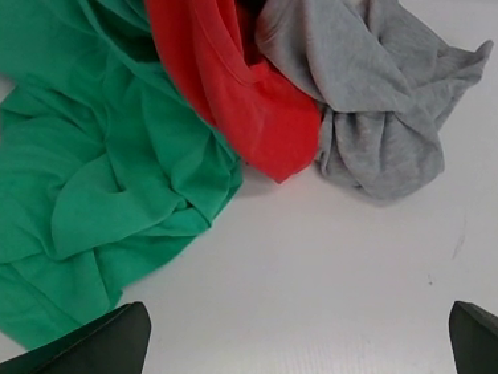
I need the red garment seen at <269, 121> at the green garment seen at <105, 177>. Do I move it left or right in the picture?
Left.

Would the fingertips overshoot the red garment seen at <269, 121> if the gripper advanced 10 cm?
Nope.

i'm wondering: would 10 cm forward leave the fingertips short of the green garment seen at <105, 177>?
Yep.

